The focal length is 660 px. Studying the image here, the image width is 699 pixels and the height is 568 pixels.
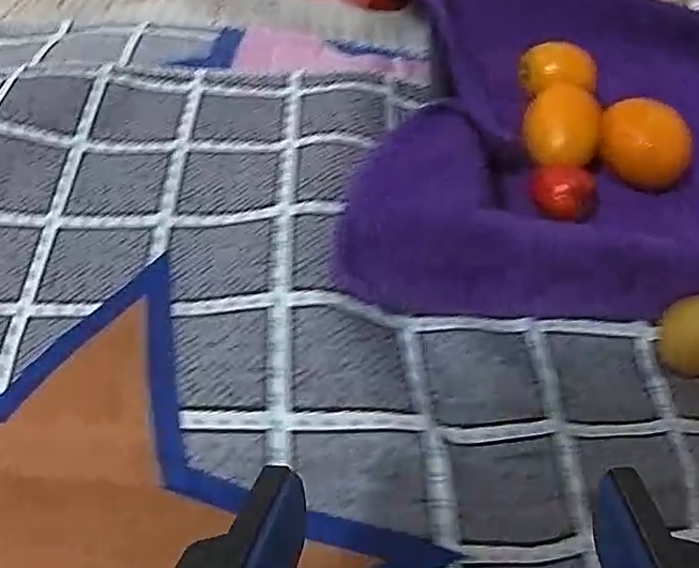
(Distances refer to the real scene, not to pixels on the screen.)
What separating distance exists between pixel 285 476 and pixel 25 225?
0.522 feet

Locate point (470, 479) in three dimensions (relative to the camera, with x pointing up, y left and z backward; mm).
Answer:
(-53, -32, -172)

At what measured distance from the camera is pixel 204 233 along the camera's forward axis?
219 mm

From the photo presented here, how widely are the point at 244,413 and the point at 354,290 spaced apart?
5.1cm

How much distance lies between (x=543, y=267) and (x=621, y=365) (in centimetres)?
4.5

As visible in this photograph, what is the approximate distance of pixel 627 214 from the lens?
0.806 ft

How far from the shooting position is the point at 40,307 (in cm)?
19.4

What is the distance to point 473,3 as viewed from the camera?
12.41 inches

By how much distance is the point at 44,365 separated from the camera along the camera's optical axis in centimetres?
18.0

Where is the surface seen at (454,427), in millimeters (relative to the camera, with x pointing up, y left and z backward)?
(-41, -30, -184)

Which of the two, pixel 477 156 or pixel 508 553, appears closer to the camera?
pixel 508 553

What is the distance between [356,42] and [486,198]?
0.15 metres

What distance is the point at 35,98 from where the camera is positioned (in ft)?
0.81

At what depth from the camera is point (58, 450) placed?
6.49 inches

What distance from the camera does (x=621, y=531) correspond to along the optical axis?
0.09 meters

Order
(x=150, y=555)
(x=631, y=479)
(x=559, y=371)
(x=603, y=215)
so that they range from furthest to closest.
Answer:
(x=603, y=215), (x=559, y=371), (x=150, y=555), (x=631, y=479)

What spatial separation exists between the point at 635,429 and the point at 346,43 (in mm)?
220

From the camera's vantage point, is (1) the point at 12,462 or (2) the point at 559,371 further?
(2) the point at 559,371

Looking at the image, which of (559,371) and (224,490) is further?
(559,371)

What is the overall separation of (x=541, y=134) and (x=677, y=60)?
164 mm

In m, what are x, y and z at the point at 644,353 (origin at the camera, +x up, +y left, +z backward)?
(-0.024, -0.100, -0.208)

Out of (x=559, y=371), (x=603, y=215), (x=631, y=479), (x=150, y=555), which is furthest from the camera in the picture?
(x=603, y=215)

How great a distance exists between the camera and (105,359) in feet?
0.60
